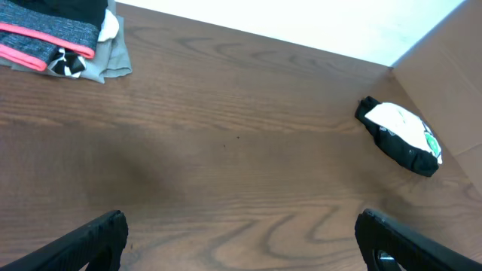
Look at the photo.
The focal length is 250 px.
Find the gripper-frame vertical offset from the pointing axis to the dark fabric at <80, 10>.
up 8.1 centimeters
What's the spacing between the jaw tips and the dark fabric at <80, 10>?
41.5 centimeters
